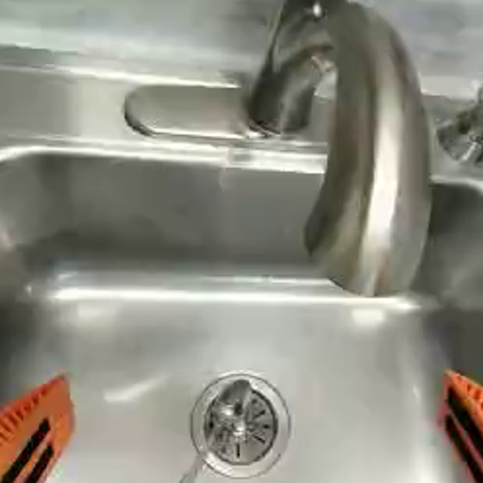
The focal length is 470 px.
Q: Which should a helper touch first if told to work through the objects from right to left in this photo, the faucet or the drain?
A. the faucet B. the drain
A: A. the faucet
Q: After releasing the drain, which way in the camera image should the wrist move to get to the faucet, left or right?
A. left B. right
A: B. right
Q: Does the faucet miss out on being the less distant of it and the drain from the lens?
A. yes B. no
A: B. no
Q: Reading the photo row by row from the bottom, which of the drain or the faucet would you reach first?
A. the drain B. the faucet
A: A. the drain
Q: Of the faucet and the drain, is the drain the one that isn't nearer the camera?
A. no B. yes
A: B. yes
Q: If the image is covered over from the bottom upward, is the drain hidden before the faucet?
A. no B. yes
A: B. yes
